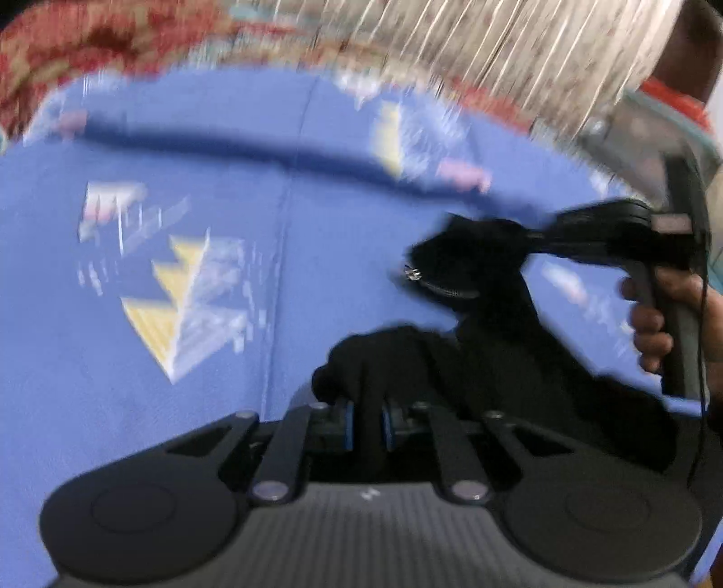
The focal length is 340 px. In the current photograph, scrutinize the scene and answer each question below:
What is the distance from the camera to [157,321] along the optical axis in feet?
0.602

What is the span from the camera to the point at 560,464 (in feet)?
0.204

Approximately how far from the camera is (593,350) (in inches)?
13.18

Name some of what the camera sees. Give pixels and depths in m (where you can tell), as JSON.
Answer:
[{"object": "pale fringed cloth", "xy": [520, 50], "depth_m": 0.857}, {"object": "black pants", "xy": [493, 326]}, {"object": "red patterned carpet", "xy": [91, 50]}, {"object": "blue patterned sheet", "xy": [226, 317], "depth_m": 0.206}]

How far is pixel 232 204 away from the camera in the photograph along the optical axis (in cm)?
29.1

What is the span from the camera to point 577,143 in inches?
42.43

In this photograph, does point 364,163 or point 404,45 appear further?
point 404,45

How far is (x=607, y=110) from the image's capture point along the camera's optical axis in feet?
3.132

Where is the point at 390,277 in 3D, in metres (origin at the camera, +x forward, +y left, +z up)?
(0.294, -0.018, 0.031)

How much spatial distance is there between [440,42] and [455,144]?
81.1 centimetres

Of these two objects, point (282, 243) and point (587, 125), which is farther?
point (587, 125)

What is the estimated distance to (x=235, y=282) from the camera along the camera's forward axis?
229 millimetres

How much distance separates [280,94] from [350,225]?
8.87 inches

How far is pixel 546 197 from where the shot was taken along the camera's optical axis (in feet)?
1.553

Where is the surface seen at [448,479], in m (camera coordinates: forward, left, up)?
(0.062, -0.016, -0.034)

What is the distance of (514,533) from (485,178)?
1.522 ft

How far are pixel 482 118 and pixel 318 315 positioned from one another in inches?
17.97

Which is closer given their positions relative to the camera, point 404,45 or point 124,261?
point 124,261
